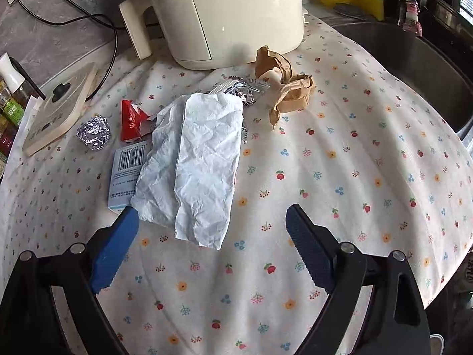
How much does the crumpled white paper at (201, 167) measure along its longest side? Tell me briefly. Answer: 10.9cm, roughly.
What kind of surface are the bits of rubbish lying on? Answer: A pale cloth with small, colourful prints
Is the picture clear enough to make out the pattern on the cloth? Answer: Yes, the scene is well lit and the small prints are easy to make out.
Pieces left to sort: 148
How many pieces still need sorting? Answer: There are 148 pieces left to sort.
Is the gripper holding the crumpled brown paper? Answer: No, it isn't.
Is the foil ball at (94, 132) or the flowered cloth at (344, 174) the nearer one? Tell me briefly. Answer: the flowered cloth
